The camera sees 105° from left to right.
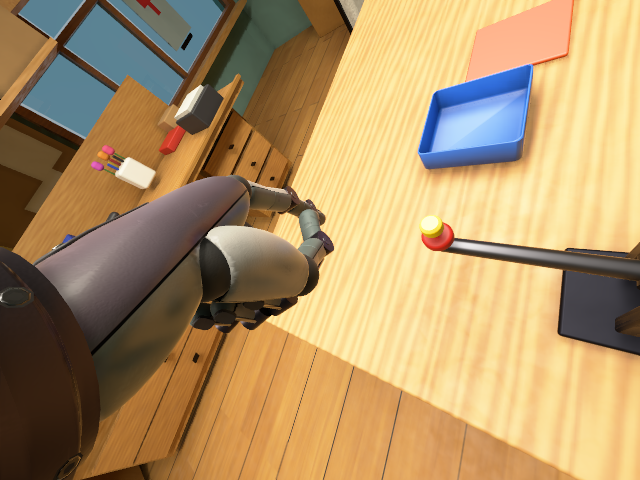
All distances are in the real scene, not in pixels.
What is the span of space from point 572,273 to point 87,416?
0.427m

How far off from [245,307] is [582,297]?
0.377 meters

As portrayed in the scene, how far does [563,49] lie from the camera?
0.405 meters

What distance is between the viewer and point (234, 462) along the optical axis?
1.377 metres

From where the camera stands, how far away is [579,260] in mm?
215

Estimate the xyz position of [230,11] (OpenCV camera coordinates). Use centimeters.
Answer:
(-114.1, -291.2, 311.5)

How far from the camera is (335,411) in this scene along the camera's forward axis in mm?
1161

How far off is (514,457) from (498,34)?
1177mm

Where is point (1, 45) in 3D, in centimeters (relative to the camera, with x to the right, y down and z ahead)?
(-187.9, -114.7, 144.2)

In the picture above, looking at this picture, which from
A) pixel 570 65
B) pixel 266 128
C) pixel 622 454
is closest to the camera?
pixel 622 454

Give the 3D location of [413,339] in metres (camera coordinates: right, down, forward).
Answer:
(0.144, 0.154, 0.377)

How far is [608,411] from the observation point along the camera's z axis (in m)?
0.247

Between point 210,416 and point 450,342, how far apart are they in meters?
1.867

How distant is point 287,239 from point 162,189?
1.389 m

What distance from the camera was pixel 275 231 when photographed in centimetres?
68.8

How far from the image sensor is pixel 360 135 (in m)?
0.633

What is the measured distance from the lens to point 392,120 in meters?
0.586

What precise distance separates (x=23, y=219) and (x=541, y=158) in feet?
10.791

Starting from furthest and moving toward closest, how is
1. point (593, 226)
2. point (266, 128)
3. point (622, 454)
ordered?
point (266, 128) → point (593, 226) → point (622, 454)

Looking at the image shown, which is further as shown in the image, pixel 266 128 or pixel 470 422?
pixel 266 128

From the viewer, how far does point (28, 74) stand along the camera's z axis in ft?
4.904

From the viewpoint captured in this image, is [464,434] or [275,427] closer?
[464,434]

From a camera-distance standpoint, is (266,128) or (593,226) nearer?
(593,226)
